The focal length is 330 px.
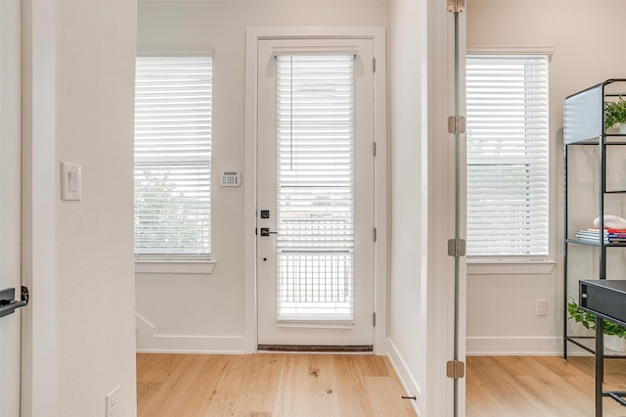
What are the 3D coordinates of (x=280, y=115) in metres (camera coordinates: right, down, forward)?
(-0.27, -0.77, 2.72)

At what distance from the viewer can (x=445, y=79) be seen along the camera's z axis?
5.59 ft

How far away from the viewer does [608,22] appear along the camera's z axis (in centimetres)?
269

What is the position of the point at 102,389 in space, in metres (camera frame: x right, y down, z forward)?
(-0.82, 0.70, 1.29)

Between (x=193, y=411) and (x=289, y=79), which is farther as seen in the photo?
(x=289, y=79)

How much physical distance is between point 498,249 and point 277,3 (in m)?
2.72

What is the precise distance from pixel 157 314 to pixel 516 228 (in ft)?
9.98

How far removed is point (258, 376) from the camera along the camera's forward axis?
233cm

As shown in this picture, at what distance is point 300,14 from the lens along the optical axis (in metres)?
2.71

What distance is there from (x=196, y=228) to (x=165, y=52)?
1473 mm

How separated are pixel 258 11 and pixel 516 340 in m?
3.43

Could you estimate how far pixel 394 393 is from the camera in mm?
2096

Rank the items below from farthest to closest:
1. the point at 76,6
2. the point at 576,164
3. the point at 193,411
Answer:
the point at 576,164
the point at 193,411
the point at 76,6

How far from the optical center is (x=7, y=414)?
897 millimetres

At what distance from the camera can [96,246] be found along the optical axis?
4.05 feet

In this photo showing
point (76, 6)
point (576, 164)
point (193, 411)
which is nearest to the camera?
point (76, 6)

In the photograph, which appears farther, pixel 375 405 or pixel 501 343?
pixel 501 343

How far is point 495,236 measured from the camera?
2719 mm

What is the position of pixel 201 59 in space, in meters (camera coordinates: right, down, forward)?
(-0.93, -1.23, 2.73)

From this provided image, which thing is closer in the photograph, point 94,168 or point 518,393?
point 94,168

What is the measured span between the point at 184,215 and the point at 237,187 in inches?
19.8

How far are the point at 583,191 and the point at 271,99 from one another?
2635 mm

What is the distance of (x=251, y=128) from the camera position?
2693 millimetres
